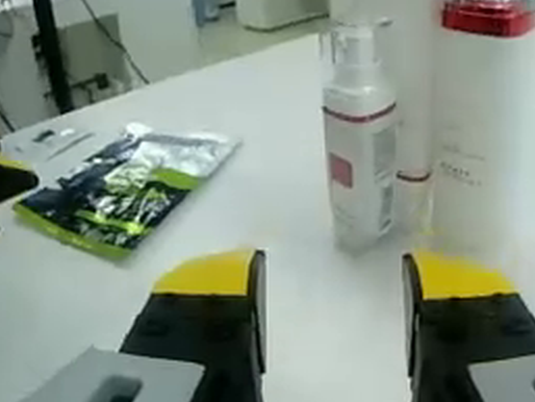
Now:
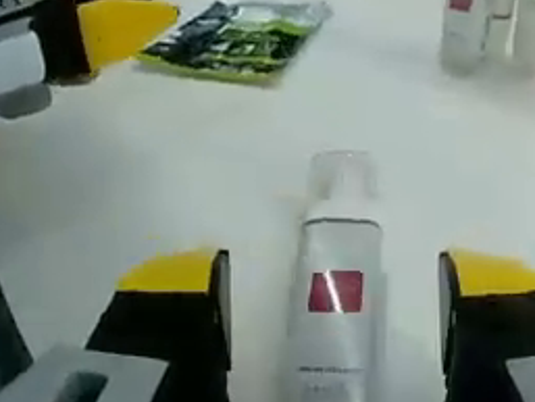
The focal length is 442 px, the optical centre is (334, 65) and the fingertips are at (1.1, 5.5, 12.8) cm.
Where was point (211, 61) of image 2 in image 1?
[84, 222]
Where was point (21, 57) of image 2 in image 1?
out of view
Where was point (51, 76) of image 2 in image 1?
out of view
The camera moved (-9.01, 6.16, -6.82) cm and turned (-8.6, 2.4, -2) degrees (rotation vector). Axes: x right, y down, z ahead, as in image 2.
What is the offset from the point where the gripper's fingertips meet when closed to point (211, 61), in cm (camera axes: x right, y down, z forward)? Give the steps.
In image 1: (84, 222)
Lens distortion: too large to triangulate
Depth by eye ≈ 31.4 cm
Right of the camera ≈ -9.0 cm
Down from the camera ≈ -0.3 cm
Offset = (right, down, depth) - fingertips = (-9.0, -0.3, 31.4) - (1.1, 5.5, 12.8) = (-10.1, -5.8, 18.6) cm
Is that point where the fingertips would close? no
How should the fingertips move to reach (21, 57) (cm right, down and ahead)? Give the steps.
In image 1: out of view, so can't triangulate
Depth by eye ≈ 14.5 cm
Right of the camera ≈ -12.6 cm
Down from the camera ≈ -0.3 cm
Offset = (right, down, depth) - fingertips = (-12.6, -0.3, 14.5) - (1.1, 5.5, 12.8) = (-13.7, -5.8, 1.7) cm
Is that point where the fingertips would close? no
